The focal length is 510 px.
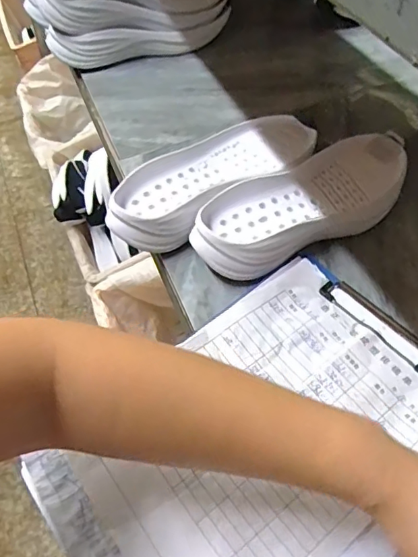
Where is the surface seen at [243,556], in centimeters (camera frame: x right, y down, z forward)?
(2.2, 17.9, 34.9)

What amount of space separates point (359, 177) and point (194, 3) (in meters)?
0.417

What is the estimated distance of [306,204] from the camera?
53.6 centimetres

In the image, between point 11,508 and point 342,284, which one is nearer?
point 342,284

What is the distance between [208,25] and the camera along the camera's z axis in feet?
2.520

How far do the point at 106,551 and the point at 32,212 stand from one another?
6.104ft

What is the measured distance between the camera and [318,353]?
44.2 cm

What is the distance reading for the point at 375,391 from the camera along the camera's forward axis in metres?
0.418

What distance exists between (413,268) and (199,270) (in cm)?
20.7

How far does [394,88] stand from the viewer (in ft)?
2.283

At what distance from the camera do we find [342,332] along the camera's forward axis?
452 mm

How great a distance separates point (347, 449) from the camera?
11.59 inches

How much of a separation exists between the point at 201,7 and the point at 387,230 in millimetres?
475

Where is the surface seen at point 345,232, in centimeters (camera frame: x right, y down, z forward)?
(13.8, -4.6, 51.0)

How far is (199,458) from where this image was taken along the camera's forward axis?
301 millimetres

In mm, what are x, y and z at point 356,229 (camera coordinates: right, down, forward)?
(150, -50, 511)

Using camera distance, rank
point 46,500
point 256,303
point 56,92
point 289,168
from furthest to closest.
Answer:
point 56,92 → point 289,168 → point 256,303 → point 46,500

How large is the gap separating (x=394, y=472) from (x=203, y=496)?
0.142m

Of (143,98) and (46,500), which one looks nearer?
(46,500)

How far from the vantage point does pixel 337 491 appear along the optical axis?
294 mm

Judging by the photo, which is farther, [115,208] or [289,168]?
[289,168]

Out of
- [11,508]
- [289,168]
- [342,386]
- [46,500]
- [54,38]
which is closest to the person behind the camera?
[46,500]

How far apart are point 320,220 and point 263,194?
74 mm
